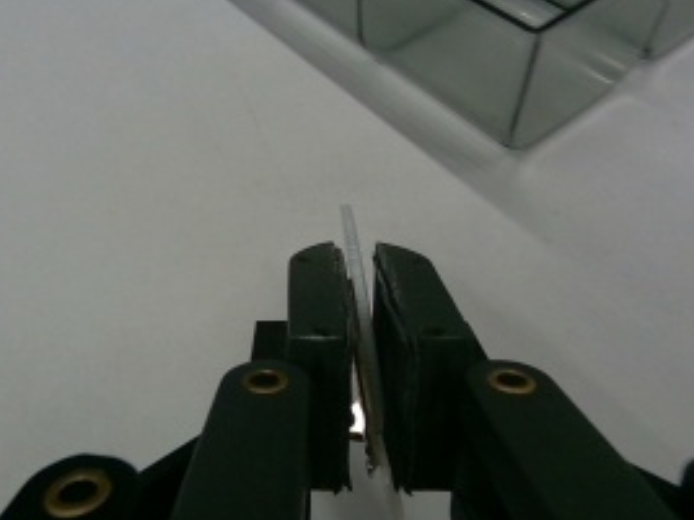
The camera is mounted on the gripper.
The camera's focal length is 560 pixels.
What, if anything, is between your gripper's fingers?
A thin, clear strip or sheet seen edge-on
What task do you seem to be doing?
Moving a thin clear item, perhaps to or from a container
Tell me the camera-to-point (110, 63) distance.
Approx. 199 millimeters
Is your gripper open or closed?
Nearly closed
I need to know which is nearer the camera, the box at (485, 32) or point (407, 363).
Point (407, 363)
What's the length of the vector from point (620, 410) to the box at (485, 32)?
Approx. 91 millimeters
